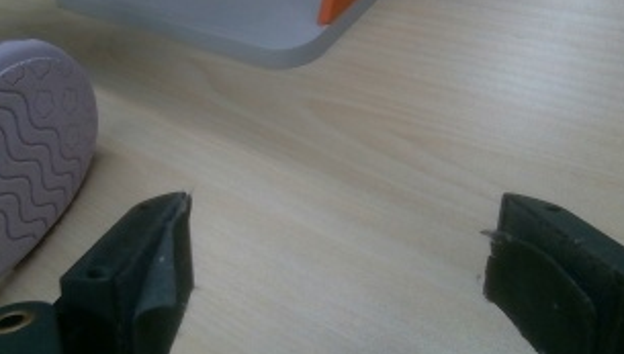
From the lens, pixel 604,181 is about 16.7 centimetres away.
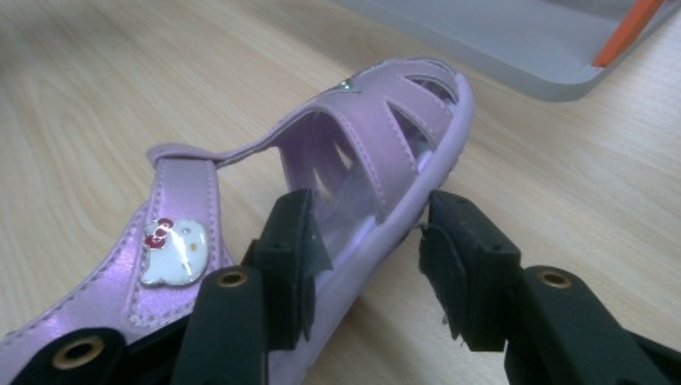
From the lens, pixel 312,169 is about 13.8 centimetres away.
